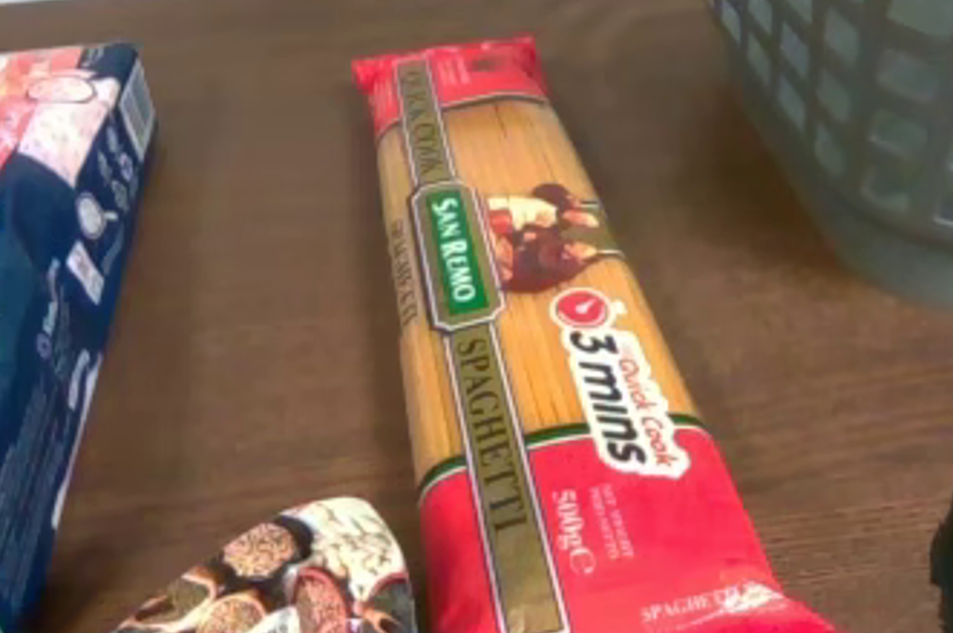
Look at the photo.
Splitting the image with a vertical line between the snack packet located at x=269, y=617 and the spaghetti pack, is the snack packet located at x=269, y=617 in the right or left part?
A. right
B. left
B
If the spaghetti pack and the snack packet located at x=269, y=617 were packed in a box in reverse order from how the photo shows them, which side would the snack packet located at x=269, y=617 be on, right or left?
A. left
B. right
B
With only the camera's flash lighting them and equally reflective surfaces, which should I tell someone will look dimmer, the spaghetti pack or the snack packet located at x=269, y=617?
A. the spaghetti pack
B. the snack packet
A
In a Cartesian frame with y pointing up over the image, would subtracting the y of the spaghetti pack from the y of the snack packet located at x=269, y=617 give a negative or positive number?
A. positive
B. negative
B
